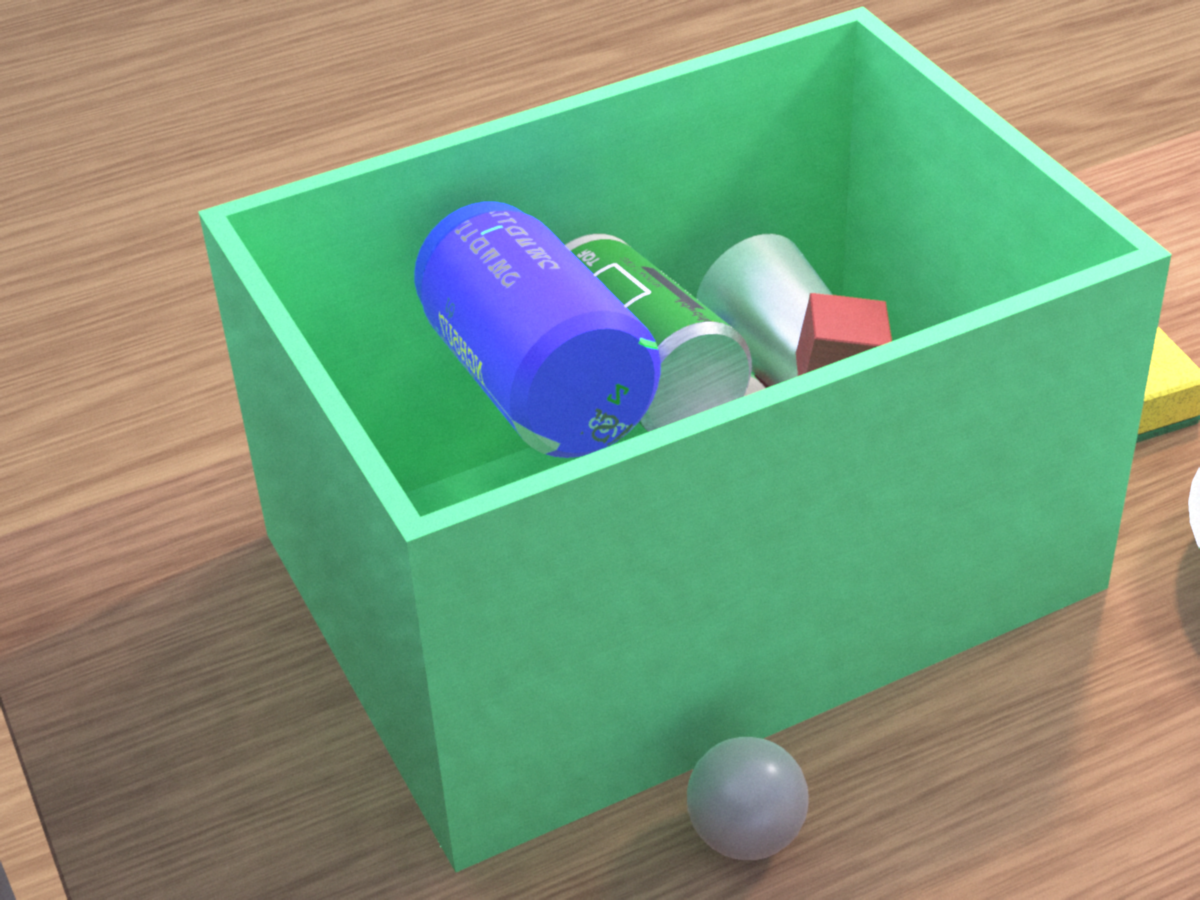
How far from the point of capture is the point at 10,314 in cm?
252.9

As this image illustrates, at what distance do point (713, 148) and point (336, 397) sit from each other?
31.7cm

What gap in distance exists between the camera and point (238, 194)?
2.71 meters

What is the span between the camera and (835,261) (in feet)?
3.87

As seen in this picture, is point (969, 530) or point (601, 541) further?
point (969, 530)

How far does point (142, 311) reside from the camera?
252.2 cm

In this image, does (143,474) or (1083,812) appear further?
(143,474)

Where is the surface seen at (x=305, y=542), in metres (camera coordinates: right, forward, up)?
(-0.149, 1.006, -0.047)

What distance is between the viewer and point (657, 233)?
1.10 metres

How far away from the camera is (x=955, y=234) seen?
105.6cm

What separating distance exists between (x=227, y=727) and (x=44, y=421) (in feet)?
4.76

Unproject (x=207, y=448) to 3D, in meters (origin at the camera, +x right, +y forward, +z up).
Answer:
(-0.459, 2.324, 0.002)

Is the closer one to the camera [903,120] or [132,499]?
[903,120]

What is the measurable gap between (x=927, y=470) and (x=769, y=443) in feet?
0.34

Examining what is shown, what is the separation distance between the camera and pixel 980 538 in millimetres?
974

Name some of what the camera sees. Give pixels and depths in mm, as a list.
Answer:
- jar (536, 330): 901 mm

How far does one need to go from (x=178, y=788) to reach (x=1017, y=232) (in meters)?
0.50

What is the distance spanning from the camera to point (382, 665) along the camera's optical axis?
92.8cm
